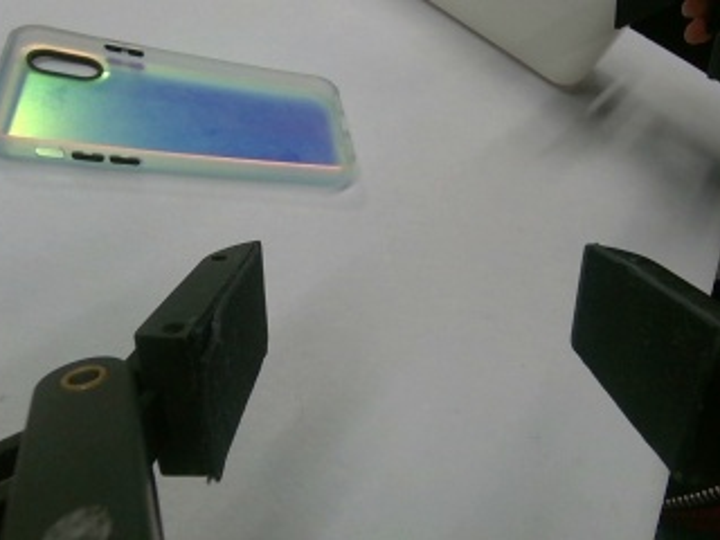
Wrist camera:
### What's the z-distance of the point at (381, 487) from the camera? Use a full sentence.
The point at (381, 487) sits 154 mm from the camera.

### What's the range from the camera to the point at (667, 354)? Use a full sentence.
As far as I can tell, the point at (667, 354) is 78 mm from the camera.

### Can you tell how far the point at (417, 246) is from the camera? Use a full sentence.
The point at (417, 246) has a depth from the camera of 222 mm.

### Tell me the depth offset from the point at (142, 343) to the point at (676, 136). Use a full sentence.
The range offset of the point at (676, 136) beyond the point at (142, 343) is 302 mm.

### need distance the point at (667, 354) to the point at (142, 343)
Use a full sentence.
The point at (142, 343) lies at a distance from the point at (667, 354) of about 80 mm.

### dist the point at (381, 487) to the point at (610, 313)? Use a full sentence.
A straight line from the point at (381, 487) to the point at (610, 313) would be 96 mm long.

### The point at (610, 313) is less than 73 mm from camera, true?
no

